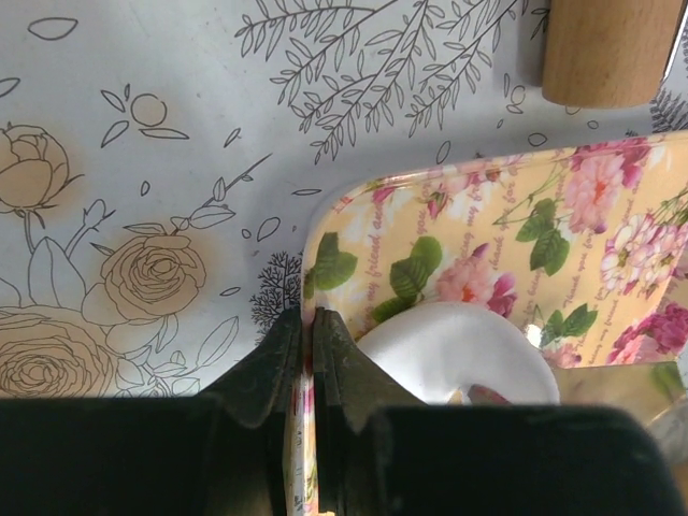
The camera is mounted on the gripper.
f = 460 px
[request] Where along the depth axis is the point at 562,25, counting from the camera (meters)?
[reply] 0.129 m
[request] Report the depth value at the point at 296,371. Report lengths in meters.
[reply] 0.095 m
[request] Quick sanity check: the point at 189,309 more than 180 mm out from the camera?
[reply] no
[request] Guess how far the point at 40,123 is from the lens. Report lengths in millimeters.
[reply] 95 mm
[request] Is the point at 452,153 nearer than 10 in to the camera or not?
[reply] yes
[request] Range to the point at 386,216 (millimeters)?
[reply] 142 mm
